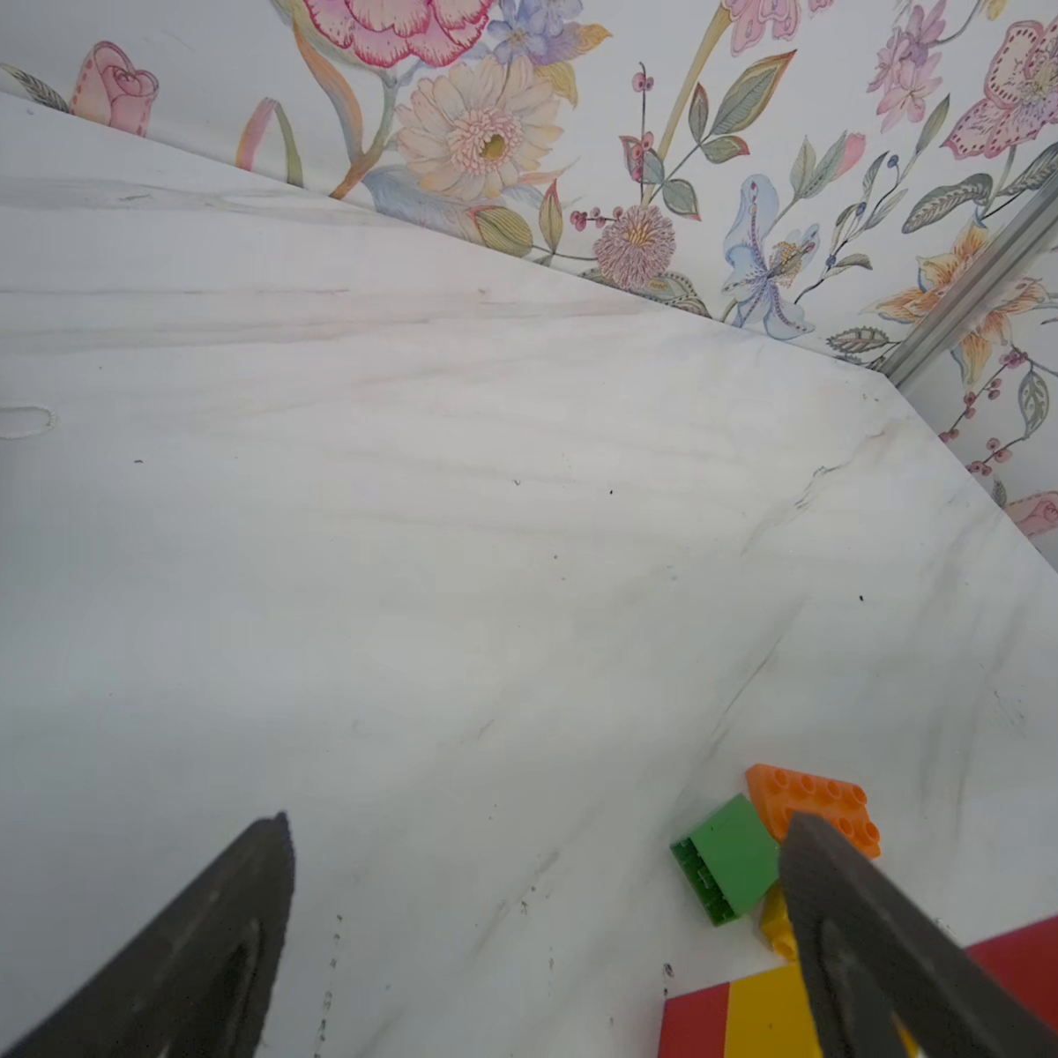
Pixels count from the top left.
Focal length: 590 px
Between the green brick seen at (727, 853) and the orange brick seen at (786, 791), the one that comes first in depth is the green brick.
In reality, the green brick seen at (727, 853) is 39 mm wide.
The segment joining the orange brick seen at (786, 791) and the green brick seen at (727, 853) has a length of 56 mm.
